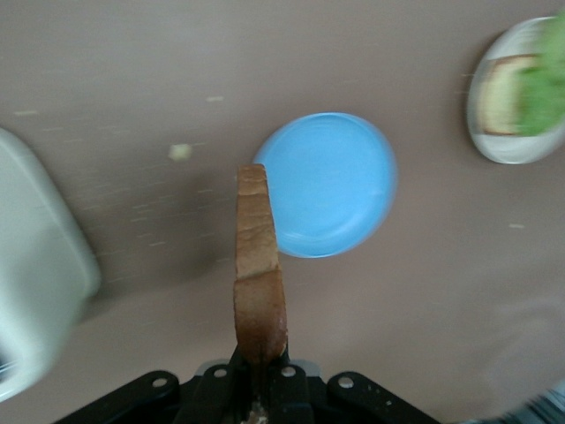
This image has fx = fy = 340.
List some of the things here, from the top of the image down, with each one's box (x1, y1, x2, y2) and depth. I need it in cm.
- green lettuce: [516, 10, 565, 136], 49.1 cm
- white plate: [467, 18, 565, 164], 47.0 cm
- blue plate: [254, 113, 396, 258], 47.1 cm
- white plate: [0, 128, 101, 402], 32.6 cm

